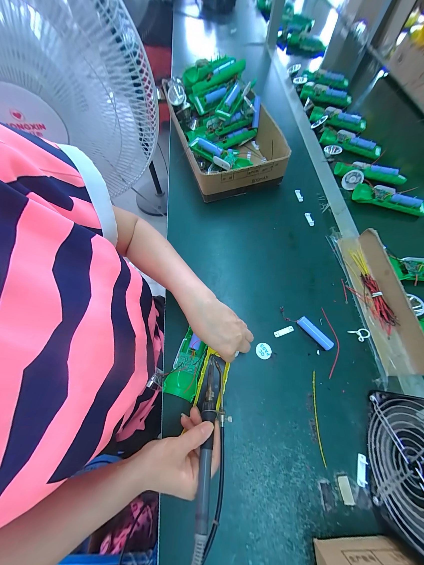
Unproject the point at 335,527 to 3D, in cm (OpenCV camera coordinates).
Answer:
(16.5, 32.8, 25.5)

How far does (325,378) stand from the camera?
0.325 meters

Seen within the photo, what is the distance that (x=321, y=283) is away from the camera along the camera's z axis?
39.7 cm

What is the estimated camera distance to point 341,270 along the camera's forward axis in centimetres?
40.4

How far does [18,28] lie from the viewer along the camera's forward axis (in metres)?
0.298

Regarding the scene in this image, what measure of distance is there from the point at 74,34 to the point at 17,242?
0.418 m

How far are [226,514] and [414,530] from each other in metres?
0.212

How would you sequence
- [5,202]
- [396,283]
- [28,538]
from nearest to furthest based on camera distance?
[5,202] < [28,538] < [396,283]

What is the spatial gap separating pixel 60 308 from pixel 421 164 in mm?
1189

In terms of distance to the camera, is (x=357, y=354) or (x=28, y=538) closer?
(x=28, y=538)

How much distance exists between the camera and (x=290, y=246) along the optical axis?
0.437 metres

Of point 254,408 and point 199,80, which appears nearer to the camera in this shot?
point 254,408

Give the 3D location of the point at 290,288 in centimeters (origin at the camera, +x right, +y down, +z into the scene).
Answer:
(16.2, 1.2, 39.3)

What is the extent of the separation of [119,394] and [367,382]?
0.386 metres

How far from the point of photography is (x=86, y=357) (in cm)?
18.7

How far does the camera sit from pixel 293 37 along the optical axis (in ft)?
3.092

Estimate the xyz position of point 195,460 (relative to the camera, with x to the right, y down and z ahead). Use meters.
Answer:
(-0.020, 0.223, 0.238)

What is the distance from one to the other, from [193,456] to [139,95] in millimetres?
606

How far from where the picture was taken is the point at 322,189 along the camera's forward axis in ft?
1.617

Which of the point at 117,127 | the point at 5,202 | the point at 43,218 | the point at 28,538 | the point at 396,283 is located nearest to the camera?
the point at 5,202

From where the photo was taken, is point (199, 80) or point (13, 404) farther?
point (199, 80)

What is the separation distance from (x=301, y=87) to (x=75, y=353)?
107.2 cm

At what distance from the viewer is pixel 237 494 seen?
26.9 centimetres
